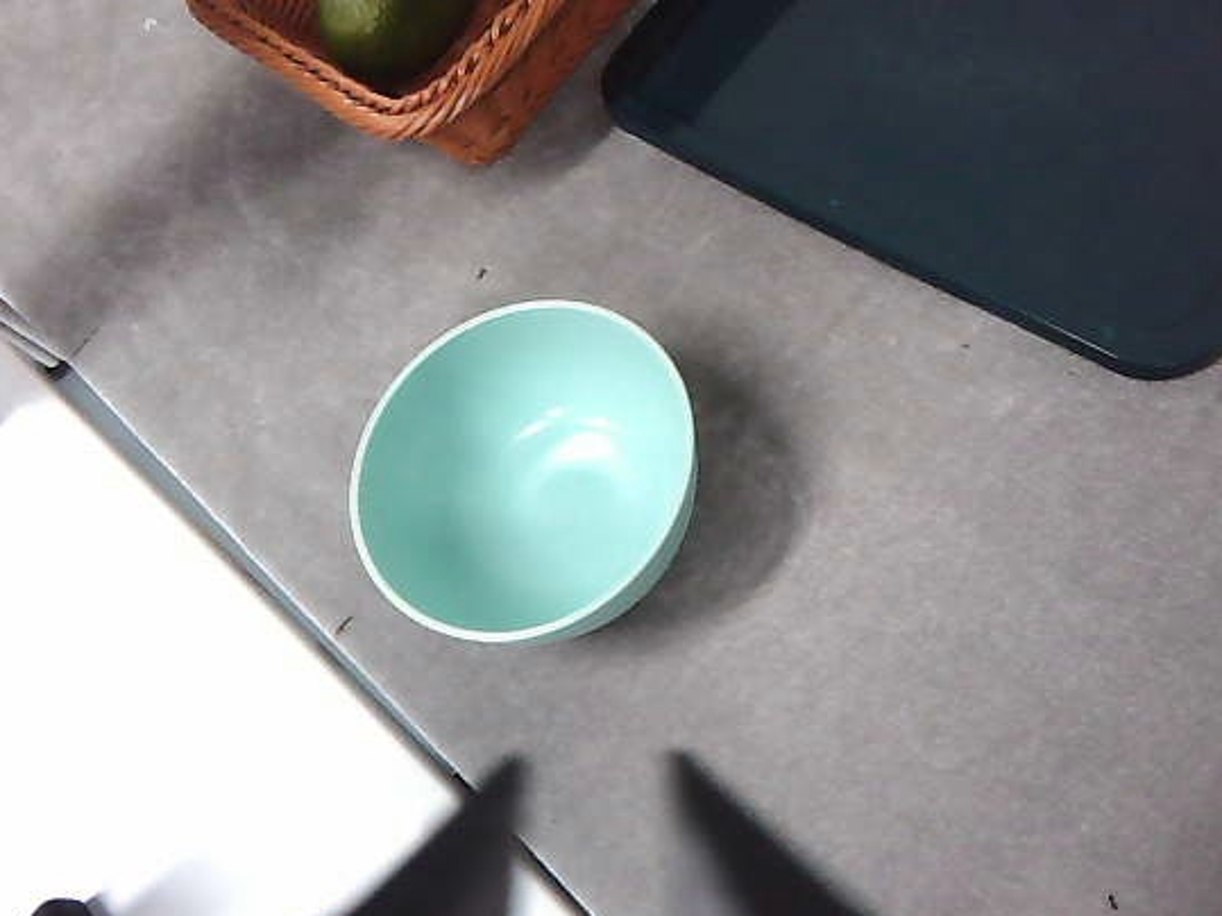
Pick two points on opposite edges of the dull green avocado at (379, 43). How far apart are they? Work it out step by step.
Actual size ≈ 5.7 cm
Opposite edges: (325, 43), (452, 43)
Apparent size = 452 − 325 = 127 px
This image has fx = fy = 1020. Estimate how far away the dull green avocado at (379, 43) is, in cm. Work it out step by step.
Depth = focal length × actual size ÷ apparent size = 1020 × 5.7 ÷ 127 = 45.8 cm
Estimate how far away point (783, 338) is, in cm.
37.7
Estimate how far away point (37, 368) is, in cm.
51.0
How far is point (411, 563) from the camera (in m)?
0.347
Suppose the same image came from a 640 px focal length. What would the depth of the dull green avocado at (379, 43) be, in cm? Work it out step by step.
Depth = focal length × actual size ÷ apparent size = 640 × 5.7 ÷ 127 = 28.7 cm
